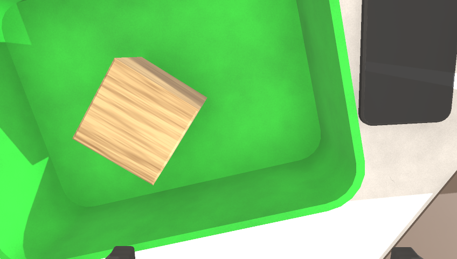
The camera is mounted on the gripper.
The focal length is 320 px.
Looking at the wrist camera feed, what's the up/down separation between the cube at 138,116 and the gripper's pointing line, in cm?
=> 2.3 cm up
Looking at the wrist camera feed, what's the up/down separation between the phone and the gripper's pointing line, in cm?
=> 5.5 cm up
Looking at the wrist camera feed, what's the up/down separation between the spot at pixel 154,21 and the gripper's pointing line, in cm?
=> 8.4 cm up
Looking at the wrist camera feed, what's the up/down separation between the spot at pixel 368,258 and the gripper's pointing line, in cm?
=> 12.2 cm down
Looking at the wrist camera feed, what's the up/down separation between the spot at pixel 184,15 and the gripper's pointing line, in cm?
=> 8.9 cm up
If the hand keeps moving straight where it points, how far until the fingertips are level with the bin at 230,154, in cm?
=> about 16.3 cm
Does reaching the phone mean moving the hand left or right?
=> right
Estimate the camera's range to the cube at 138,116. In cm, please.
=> about 20.3 cm
